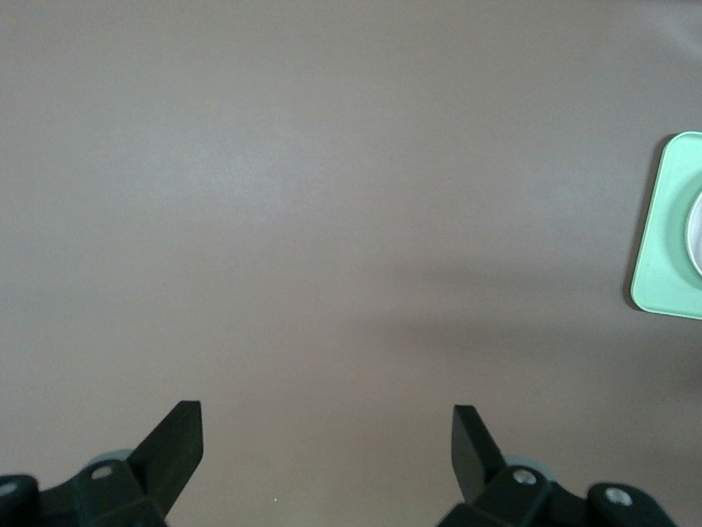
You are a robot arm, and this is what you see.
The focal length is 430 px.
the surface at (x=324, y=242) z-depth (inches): 25
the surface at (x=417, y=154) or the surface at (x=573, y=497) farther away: surface at (x=417, y=154)
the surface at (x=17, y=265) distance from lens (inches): 26
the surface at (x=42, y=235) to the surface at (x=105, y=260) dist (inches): 4
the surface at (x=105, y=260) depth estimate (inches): 26
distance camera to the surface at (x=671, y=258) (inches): 25
